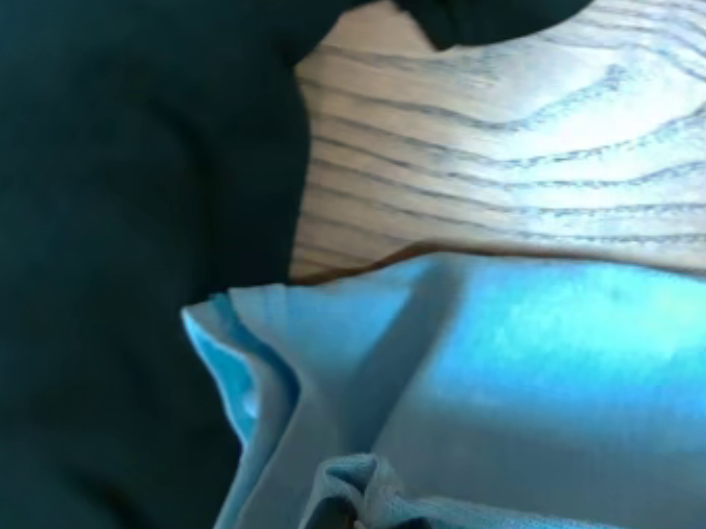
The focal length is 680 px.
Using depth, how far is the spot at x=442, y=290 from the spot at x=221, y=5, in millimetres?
~95 mm

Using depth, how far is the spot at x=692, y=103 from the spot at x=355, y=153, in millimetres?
~95 mm

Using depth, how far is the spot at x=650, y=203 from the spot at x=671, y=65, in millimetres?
~38 mm

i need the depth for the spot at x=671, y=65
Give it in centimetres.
~18.6 cm

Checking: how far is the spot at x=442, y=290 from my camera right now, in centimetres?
~19.0 cm

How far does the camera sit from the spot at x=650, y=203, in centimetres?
~19.3 cm

